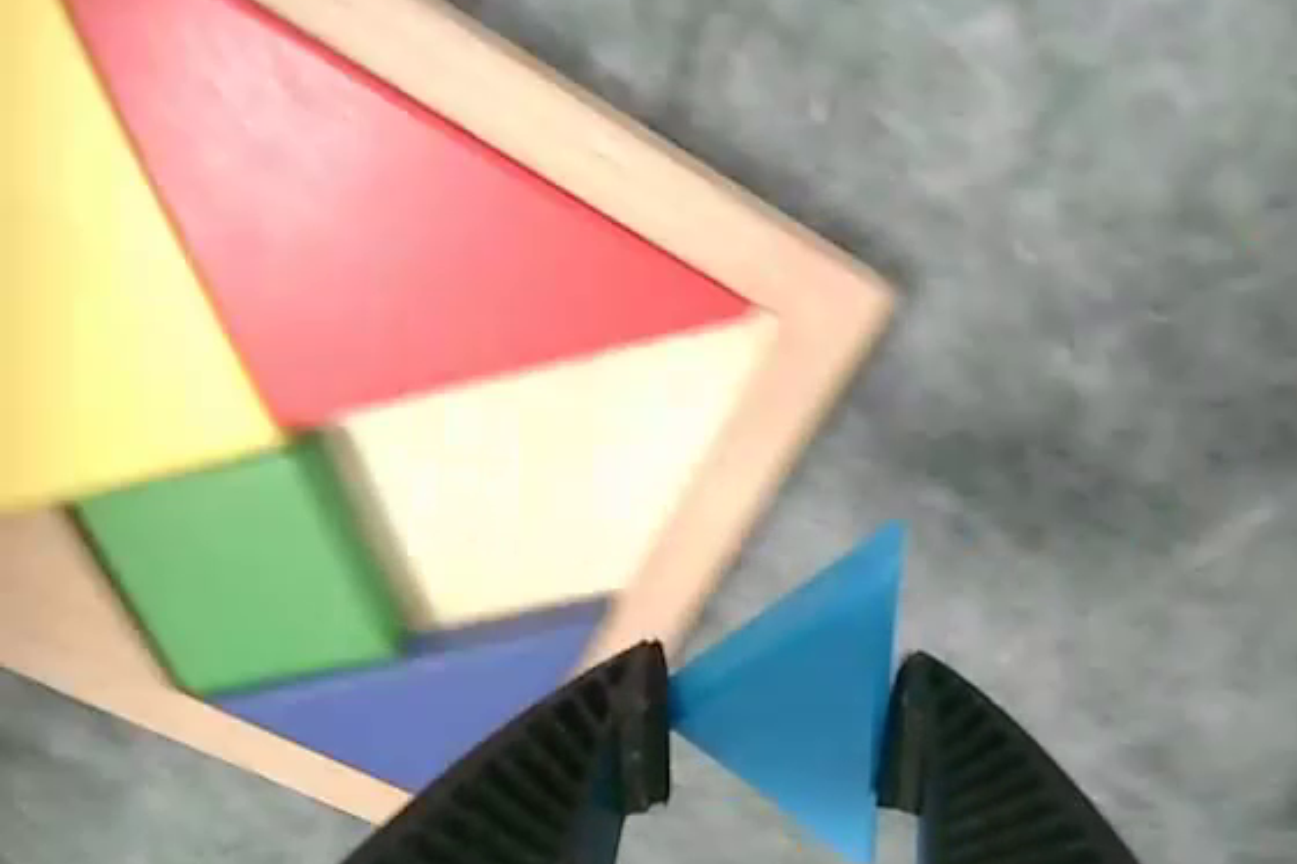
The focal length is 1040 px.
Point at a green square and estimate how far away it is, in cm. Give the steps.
Pixel: (235, 566)
Endpoints: (130, 612), (367, 542)
Span in the image = √((367 - 130)² + (612 - 542)²) = 247 px
Real span ≈ 3.8 cm
Depth = focal length × real span / span in the image = 1040 × 3.8 / 247 = 16.0 cm
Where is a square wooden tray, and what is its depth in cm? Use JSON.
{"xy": [827, 337], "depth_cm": 13.5}
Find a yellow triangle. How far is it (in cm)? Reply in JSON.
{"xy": [105, 311], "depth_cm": 13.6}
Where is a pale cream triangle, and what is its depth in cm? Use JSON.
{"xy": [559, 485], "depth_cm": 15.3}
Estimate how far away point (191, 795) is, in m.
0.18
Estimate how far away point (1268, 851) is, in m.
0.19
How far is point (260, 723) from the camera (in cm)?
16.6
